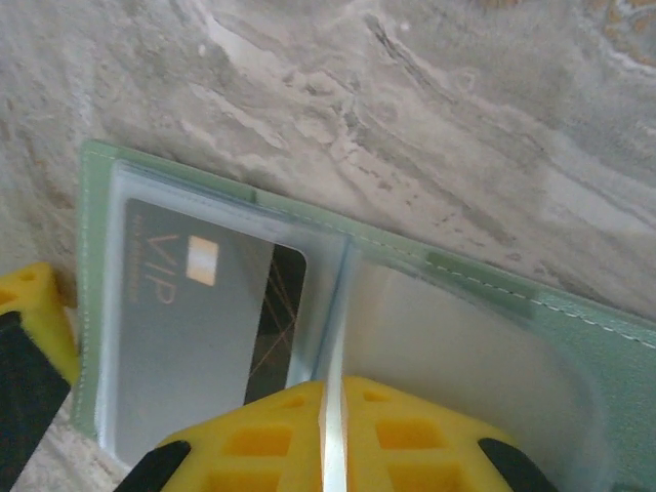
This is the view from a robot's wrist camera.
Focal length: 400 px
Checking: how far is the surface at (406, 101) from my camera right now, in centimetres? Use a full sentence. Along the camera's viewing axis, the surface at (406, 101) is 8.3 cm out.
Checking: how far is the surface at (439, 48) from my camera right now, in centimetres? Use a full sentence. Along the camera's viewing axis, the surface at (439, 48) is 7.9 cm out.
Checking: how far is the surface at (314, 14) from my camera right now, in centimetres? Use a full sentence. Along the camera's viewing axis, the surface at (314, 14) is 8.9 cm out.
